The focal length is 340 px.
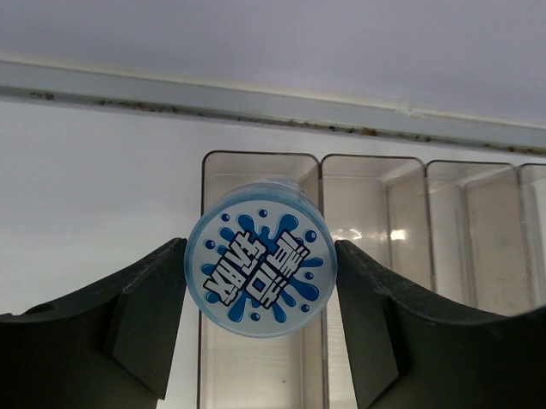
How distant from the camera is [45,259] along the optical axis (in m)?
0.24

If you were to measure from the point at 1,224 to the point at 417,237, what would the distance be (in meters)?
0.32

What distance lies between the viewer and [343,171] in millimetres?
293

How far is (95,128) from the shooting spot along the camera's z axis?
0.27m

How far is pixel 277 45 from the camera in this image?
0.821 ft

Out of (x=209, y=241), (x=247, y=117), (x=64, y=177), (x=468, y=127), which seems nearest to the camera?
(x=209, y=241)

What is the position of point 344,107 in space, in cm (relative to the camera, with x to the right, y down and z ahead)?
(6.5, -8.8, 30.7)

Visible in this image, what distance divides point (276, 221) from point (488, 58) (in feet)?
0.76

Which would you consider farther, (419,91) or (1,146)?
(419,91)

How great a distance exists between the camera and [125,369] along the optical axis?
0.276ft

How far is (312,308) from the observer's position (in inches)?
5.41

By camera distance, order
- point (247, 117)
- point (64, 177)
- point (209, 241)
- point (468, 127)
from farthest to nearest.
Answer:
point (468, 127)
point (247, 117)
point (64, 177)
point (209, 241)

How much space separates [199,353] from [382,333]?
20.3cm

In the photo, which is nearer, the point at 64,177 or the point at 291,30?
the point at 291,30

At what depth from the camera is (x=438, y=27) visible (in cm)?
22.1

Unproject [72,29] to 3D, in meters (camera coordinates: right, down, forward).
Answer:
(-0.145, -0.126, 0.243)

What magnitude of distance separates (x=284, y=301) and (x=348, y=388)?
169 mm

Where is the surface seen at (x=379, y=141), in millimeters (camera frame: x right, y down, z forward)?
(97, -58, 306)

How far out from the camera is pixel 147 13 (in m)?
0.22

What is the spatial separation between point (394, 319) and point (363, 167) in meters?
0.23

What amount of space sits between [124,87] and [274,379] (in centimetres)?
26.6

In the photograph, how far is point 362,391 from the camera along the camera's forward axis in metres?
0.10

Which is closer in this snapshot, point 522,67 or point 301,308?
point 301,308
